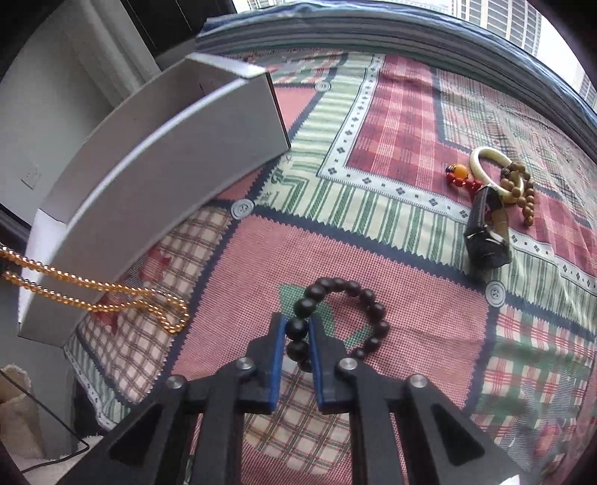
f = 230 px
(1) Is point column 242, row 135 more in the foreground than point column 390, row 394? Answer in JSON.
Solution: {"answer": false}
(2) Depth to point column 366, row 266, please. Use mm. Roughly is fine. Answer in JSON.
Solution: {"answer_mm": 173}
(3) distance camera point column 136, row 246
Use mm. Roughly is fine. Answer in JSON.
Solution: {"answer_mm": 211}
